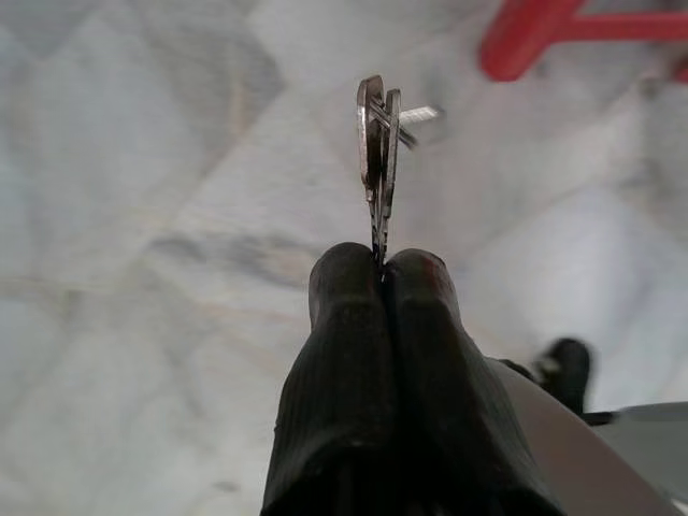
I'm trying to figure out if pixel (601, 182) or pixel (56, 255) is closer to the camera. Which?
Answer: pixel (601, 182)
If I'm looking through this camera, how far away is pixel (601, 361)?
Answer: 63.8 cm
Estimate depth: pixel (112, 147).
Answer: 80.7 cm
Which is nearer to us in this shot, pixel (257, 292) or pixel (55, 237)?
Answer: pixel (257, 292)
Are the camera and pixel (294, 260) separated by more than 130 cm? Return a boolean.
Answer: false
